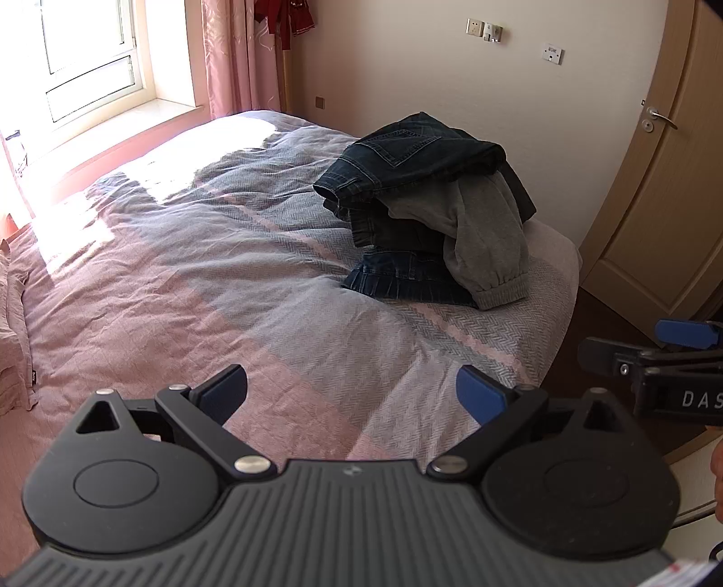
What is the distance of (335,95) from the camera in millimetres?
1965

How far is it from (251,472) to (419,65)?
194.9cm

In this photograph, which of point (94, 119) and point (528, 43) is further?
point (94, 119)

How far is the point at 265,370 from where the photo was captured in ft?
1.708

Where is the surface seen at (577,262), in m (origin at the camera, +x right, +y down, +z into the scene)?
(0.577, -0.069, 0.729)

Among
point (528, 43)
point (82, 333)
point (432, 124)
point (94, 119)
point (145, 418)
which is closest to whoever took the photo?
point (145, 418)

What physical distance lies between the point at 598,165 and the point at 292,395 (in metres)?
1.575

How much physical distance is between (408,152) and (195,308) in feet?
1.651

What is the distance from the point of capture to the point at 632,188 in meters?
1.012

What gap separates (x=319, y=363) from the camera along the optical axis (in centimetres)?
52.5

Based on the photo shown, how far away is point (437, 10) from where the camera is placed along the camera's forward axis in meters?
1.222

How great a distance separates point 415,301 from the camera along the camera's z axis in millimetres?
631

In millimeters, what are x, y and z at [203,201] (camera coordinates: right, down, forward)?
(-417, -244, 844)

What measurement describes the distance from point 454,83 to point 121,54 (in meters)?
2.157

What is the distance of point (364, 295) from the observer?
62.5 centimetres

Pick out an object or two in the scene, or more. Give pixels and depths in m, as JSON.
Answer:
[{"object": "pink-grey quilted bed", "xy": [180, 271], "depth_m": 0.658}, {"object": "heaped dark denim pants", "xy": [406, 154], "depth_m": 0.594}]

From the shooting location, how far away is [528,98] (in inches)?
49.29

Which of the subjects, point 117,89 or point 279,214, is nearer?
point 279,214
